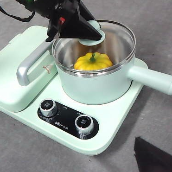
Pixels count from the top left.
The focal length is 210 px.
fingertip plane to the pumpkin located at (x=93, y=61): 0.315 metres
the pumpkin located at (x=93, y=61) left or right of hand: Right
